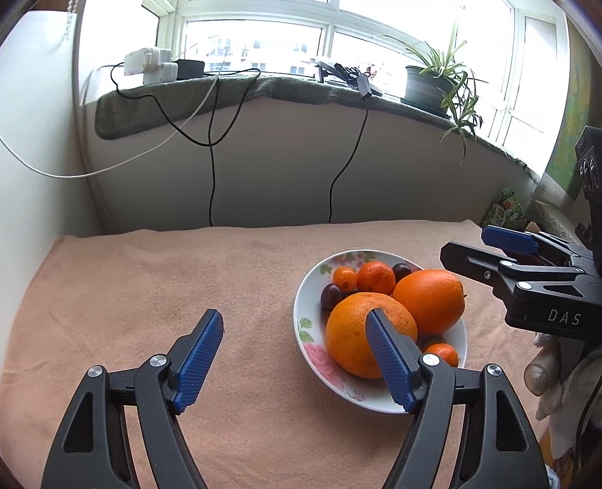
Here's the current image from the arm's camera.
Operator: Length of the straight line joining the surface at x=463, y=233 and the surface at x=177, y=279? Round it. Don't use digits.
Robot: twenty inches
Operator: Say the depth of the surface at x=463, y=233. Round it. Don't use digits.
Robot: sixteen inches
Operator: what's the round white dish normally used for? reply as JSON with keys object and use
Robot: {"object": "round white dish", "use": "holding or serving food"}
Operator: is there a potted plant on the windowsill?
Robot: Yes, there's a green potted plant on the sill.
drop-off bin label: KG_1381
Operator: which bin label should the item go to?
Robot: KG_1381
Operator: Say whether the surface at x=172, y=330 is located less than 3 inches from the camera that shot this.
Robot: no
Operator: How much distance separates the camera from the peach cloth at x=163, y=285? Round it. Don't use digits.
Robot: nine inches
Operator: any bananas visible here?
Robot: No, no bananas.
